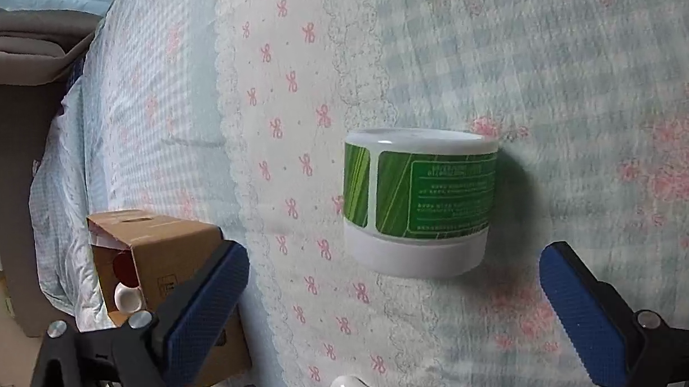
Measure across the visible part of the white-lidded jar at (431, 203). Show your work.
Physical size ≈ 6.1 cm
Edges: (344, 200), (491, 206)
Apparent size = √((491 − 344)² + (206 − 200)²) = 147 px
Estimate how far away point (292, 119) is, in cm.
24.5
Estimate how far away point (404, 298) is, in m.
0.20
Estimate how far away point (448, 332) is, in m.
0.19
